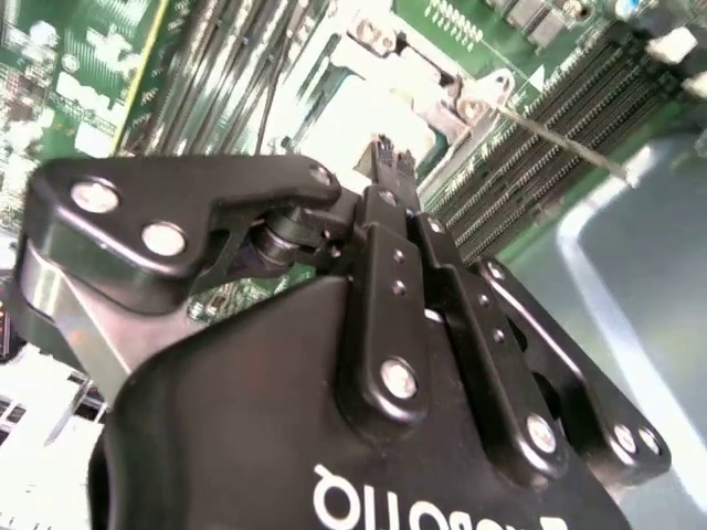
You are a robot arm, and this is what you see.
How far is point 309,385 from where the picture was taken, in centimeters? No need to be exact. 7 cm
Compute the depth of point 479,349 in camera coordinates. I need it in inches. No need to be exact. 3 in
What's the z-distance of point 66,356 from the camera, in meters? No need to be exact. 0.08 m
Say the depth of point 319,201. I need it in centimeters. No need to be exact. 12 cm
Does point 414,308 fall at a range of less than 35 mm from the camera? no
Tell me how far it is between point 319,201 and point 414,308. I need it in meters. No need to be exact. 0.04 m
